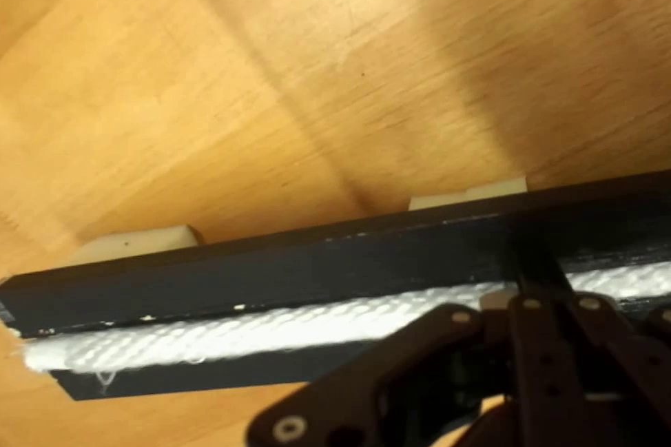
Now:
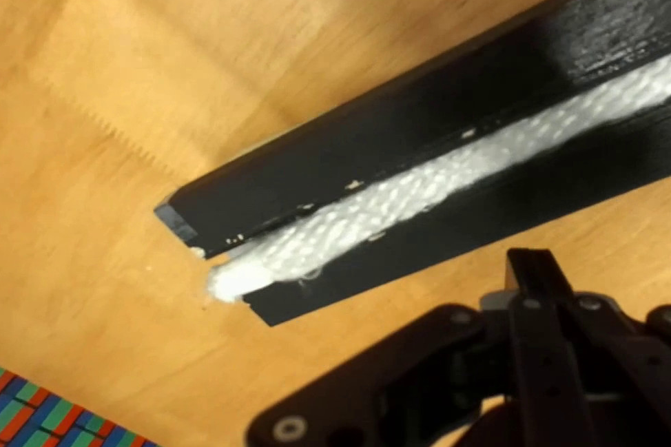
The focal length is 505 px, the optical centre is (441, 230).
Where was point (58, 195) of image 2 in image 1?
out of view
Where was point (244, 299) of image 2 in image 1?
[51, 374]
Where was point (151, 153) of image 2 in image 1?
[18, 219]
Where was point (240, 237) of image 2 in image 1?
[51, 330]
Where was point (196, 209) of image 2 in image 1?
[17, 303]
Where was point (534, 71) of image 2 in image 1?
[289, 278]
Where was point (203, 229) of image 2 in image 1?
[21, 318]
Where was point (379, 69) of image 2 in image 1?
[221, 206]
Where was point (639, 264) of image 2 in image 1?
hidden
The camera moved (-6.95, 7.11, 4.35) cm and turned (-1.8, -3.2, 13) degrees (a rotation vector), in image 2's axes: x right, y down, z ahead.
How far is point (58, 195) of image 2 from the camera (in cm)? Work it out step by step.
Same point in image 1: out of view, so can't triangulate
Depth ≈ 25.3 cm
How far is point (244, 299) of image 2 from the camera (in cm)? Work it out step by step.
Same point in image 1: (51, 374)
Lens distortion: small
Corrected for the turn = (51, 374) rotated by (1.8, 3.2, -13) degrees = (136, 429)
Shift in y = 429 - 299 = 130 px
Pixels from centre = 429 - 230 = 199 px
Depth = (focal length · move down - pixels from centre · move ahead) / shift = (505 · 7.11 - 199 · 4.35) / 130 = (3590.55 - 865.65) / 130 = 2724.9 / 130 = 21.0 cm
